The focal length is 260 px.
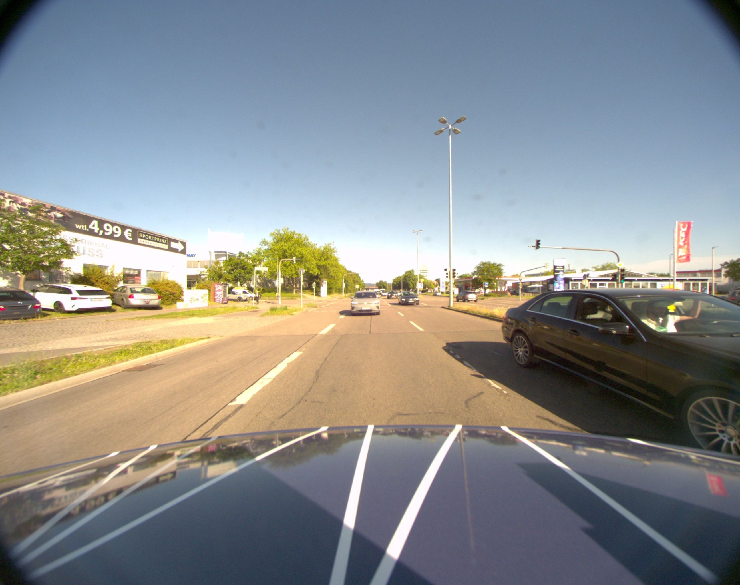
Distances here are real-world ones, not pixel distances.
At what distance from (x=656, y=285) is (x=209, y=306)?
79.0m

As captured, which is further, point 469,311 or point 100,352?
point 469,311

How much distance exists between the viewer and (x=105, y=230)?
740 inches

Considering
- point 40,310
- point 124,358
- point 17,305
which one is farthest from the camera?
point 40,310

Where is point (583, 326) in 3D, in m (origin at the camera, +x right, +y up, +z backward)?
(3.90, -0.57, -4.79)

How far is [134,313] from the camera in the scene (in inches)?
613

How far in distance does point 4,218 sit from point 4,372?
12.4 meters

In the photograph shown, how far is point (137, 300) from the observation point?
15797mm

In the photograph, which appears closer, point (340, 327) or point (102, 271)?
point (340, 327)

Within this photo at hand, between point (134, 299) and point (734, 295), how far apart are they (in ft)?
163

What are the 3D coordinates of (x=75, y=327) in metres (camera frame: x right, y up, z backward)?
(-11.79, -1.29, -10.35)

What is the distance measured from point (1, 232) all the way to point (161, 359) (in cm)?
1401

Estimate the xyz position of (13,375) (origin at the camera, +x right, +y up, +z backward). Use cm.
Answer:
(-690, -153, -501)

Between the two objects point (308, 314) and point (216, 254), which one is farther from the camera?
point (216, 254)

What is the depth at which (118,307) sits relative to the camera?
1689 centimetres

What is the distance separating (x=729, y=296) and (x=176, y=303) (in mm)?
50621

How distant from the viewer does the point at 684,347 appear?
3.00 metres

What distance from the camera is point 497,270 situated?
206ft

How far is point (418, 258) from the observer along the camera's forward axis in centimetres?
5590

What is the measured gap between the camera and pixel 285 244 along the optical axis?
5709 cm

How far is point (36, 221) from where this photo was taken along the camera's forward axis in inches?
498

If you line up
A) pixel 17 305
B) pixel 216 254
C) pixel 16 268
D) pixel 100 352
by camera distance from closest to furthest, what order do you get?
1. pixel 100 352
2. pixel 17 305
3. pixel 16 268
4. pixel 216 254

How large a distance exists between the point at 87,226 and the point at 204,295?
26.7 ft
